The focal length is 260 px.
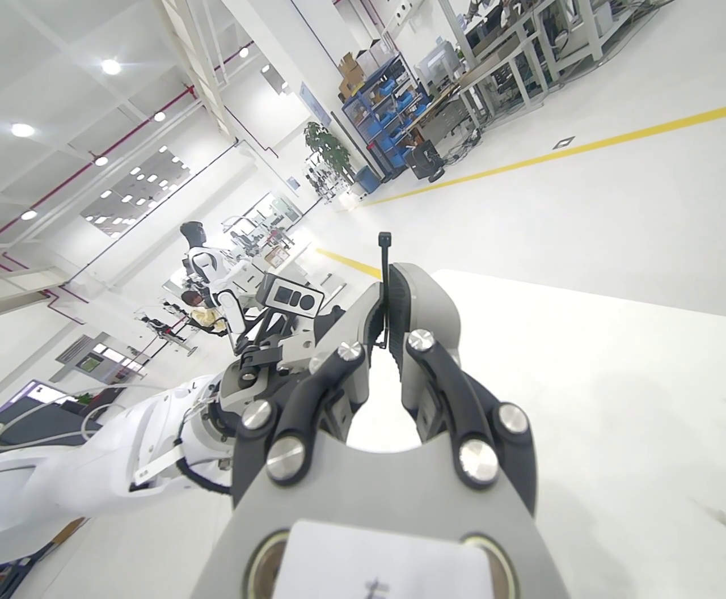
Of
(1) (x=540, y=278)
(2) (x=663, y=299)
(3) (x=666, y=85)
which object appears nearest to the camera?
(2) (x=663, y=299)

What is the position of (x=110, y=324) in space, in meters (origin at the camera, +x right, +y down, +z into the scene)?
(-6.971, 1.135, 6.441)

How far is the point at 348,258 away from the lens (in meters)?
3.434

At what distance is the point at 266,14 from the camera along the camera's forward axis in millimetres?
4138

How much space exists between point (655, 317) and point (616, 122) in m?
2.253

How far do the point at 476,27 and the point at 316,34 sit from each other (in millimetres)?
2802

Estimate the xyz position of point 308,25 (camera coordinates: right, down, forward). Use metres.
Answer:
(-1.321, -4.390, 4.370)

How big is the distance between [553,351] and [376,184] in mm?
5692

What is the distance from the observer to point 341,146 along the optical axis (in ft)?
18.153

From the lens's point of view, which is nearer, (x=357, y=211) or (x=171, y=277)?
(x=357, y=211)

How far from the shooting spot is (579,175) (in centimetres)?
162.7

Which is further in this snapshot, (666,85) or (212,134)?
(212,134)

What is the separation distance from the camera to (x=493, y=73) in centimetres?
353.9

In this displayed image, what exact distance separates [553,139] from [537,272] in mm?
1564

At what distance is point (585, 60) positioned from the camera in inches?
111.11

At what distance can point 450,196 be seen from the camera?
2.723 metres

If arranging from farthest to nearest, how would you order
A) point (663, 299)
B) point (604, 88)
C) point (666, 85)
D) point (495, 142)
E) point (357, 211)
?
point (357, 211) > point (495, 142) > point (604, 88) > point (666, 85) > point (663, 299)

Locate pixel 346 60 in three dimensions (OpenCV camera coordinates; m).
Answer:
(-0.656, -3.745, 4.309)

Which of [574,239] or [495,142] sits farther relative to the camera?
[495,142]

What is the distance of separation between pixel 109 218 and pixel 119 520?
718.6 centimetres

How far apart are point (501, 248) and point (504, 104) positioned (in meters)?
3.171

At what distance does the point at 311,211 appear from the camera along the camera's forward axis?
719.2 centimetres

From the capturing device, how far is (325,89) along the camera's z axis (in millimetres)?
4698
